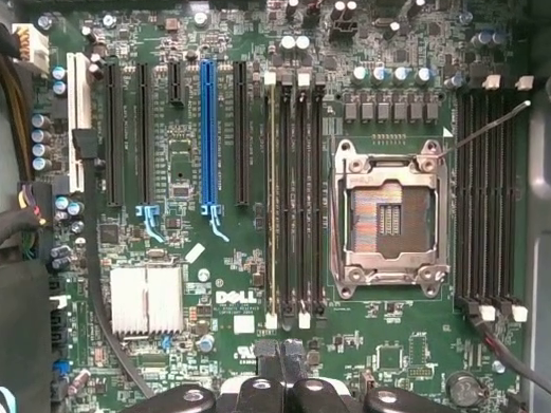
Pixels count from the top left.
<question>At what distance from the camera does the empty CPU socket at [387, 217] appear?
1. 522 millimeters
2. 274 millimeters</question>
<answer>2. 274 millimeters</answer>
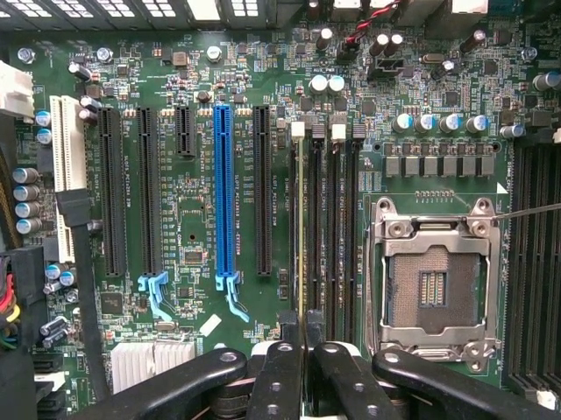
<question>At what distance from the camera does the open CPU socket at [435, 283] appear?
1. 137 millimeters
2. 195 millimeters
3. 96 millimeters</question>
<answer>2. 195 millimeters</answer>
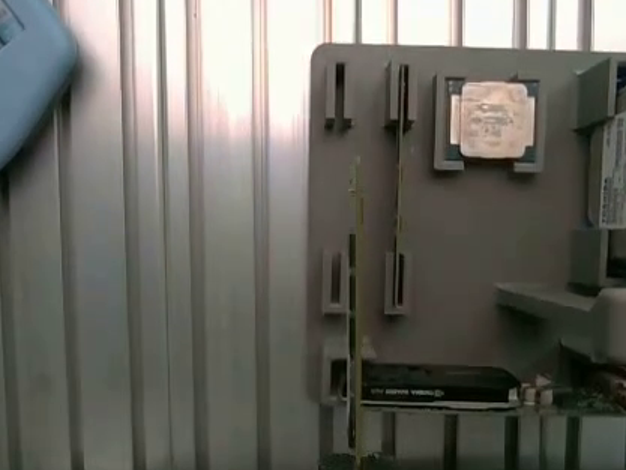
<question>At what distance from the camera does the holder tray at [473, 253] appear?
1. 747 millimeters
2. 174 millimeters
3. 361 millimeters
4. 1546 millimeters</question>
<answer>3. 361 millimeters</answer>
